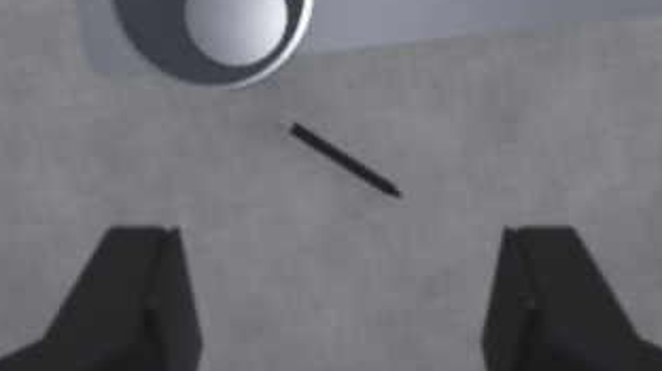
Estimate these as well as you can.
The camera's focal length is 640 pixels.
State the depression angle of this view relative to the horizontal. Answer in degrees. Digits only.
83

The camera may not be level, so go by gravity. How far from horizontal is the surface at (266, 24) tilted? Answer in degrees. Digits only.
0

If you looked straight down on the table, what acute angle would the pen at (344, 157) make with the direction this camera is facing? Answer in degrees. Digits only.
54

